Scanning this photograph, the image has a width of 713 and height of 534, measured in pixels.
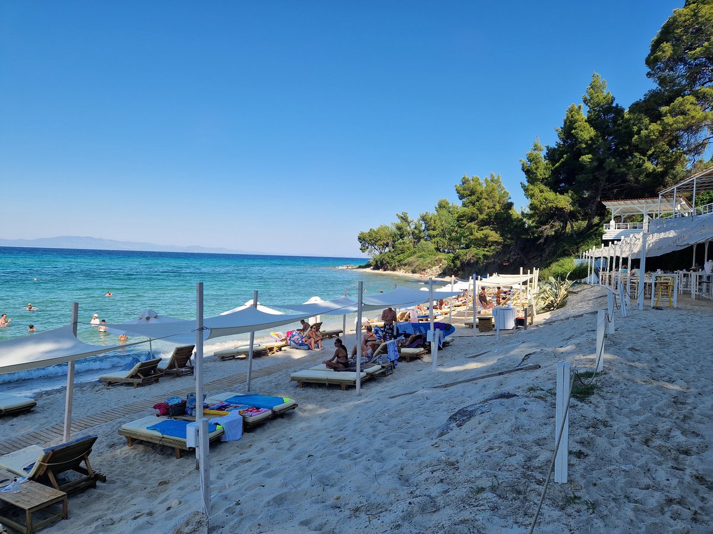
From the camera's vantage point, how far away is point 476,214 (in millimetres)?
37406

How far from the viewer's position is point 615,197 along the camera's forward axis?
98.1 feet

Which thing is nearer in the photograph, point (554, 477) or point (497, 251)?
point (554, 477)

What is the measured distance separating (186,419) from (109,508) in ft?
6.72

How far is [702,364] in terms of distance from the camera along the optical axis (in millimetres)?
5734

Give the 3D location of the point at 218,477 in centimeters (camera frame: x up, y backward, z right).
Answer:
(-229, -453, -150)

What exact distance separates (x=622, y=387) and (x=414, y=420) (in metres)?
2.37

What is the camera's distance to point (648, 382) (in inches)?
195

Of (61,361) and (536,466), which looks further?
(61,361)

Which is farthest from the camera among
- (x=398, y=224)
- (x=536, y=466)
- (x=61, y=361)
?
(x=398, y=224)

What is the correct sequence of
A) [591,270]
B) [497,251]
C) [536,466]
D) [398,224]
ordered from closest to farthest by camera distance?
[536,466], [591,270], [497,251], [398,224]

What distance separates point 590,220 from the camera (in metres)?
31.0

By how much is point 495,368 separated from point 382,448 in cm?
317

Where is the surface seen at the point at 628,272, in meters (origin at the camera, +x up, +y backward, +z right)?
(-0.17, -13.90, 9.09)

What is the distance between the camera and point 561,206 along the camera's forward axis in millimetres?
29938

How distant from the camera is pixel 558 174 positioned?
32.8 m

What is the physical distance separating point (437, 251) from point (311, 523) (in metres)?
64.9

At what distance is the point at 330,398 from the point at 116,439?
351 centimetres

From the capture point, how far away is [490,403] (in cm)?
456

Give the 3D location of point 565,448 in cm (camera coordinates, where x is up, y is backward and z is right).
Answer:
(-124, -284, 143)

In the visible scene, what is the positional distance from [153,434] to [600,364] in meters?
5.91

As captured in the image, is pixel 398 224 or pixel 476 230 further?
pixel 398 224

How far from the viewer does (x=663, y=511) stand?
2.71 metres
